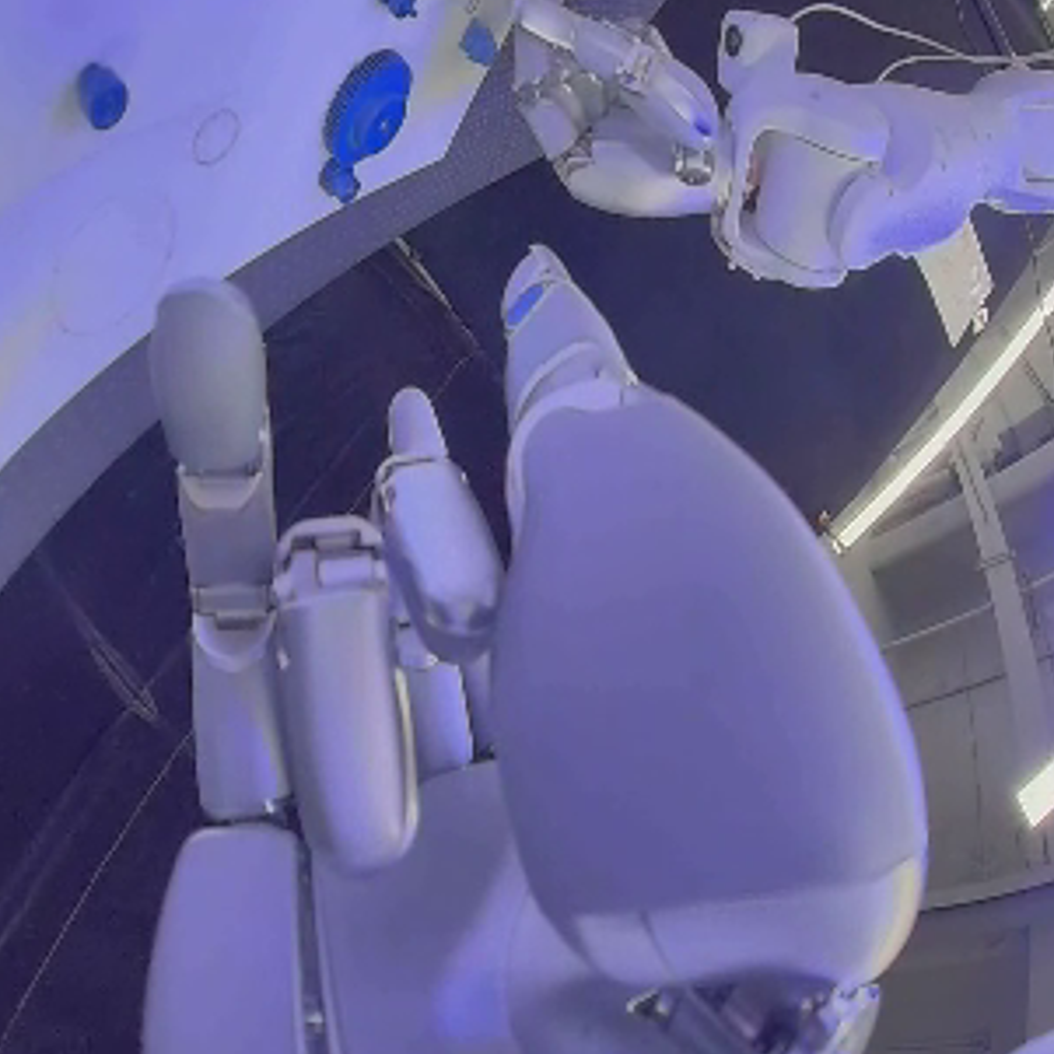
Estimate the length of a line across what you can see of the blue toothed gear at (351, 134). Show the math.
Physical size ≈ 7.5 cm
Edge pixels: (322, 179), (402, 59)
Apparent size = √((402 − 322)² + (179 − 59)²) = 144 px
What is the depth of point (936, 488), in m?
2.25
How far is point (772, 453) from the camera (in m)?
1.14
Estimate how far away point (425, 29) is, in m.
0.23
